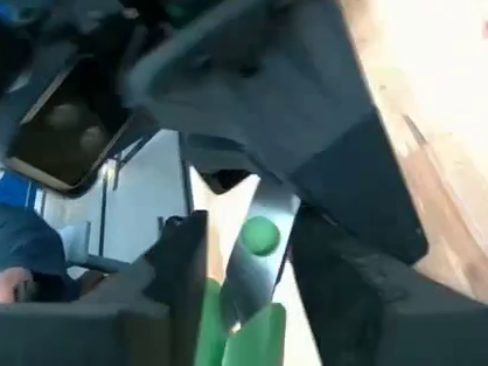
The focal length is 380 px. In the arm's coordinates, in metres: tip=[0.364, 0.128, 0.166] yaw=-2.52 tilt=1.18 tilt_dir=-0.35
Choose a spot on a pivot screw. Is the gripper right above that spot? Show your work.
Pivot screw: at (259, 235)
Spot straight below the gripper: (250, 223)
Error right in the picture ≈ 0.003 m
Error up in the picture ≈ -0.005 m
Picture right, in the arm's axes = (cos(yaw), sin(yaw)) = (cos(-2.52), sin(-2.52)) = (-0.813, -0.582)
Picture up, in the arm's axes = (-sin(yaw), cos(yaw)) = (0.582, -0.813)
Move = error right * picture right + error up * picture up = 0.003 * (-0.813, -0.582) + (-0.005) * (0.582, -0.813) = (-0.005, 0.002) m
Goal = tip + move = (0.364, 0.128) + (-0.005, 0.002) = (0.359, 0.130) m
Length of the move = sqrt((-0.005)^2 + 0.002^2) = 0.005 m
Lined up (within 0.02 m)? 0.005 < 0.02, so yes
